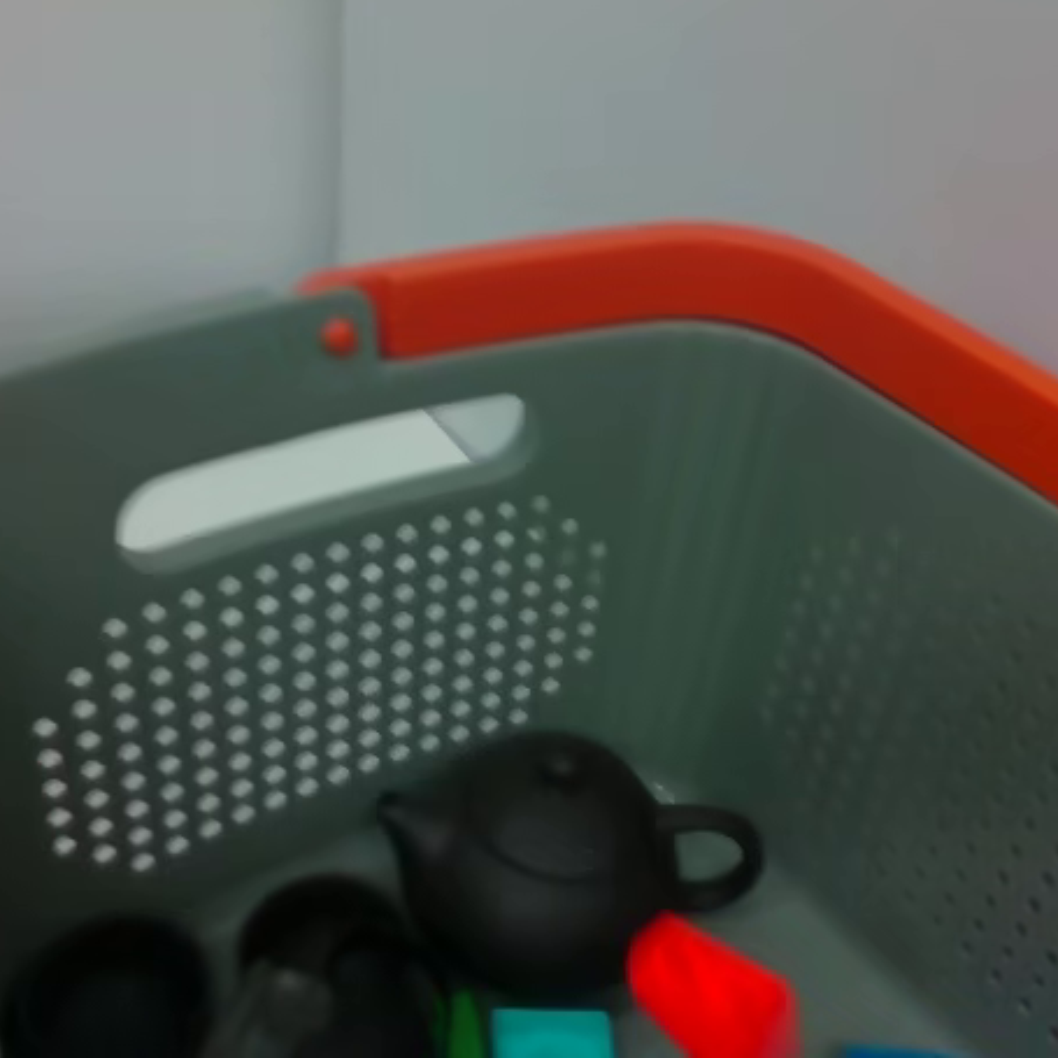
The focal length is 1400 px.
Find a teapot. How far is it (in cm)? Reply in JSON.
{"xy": [538, 859], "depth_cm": 37.9}
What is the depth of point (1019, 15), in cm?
34.5
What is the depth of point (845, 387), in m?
0.36
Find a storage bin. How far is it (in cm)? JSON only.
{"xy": [796, 545], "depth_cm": 39.2}
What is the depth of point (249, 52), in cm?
61.8
